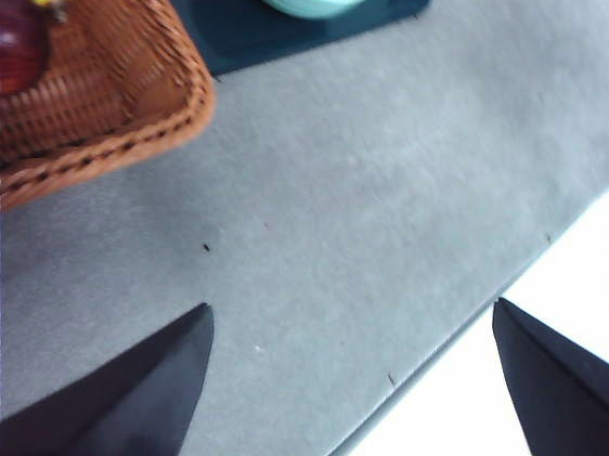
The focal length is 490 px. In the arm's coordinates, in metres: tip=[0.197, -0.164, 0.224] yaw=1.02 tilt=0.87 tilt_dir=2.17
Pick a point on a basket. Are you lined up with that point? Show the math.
Basket: pixel (124, 93)
Spot straight below the gripper: (206, 373)
Gap right in the picture ≈ -0.074 m
Gap up in the picture ≈ 0.158 m
Picture right, in the arm's axes = (cos(yaw), sin(yaw)) = (cos(1.02), sin(1.02)) = (0.523, 0.852)
Picture up, in the arm's axes = (-sin(yaw), cos(yaw)) = (-0.852, 0.523)
Move = gap right × picture right + gap up × picture up = -0.074 × (0.523, 0.852) + 0.158 × (-0.852, 0.523) = (-0.173, 0.020) m
Goal = tip + move = (0.197, -0.164) + (-0.173, 0.020) = (0.024, -0.144) m
Distance to move = √((-0.173)² + 0.020²) = 0.174 m
Lined up (within 0.02 m)? 0.174 ≥ 0.02, so no
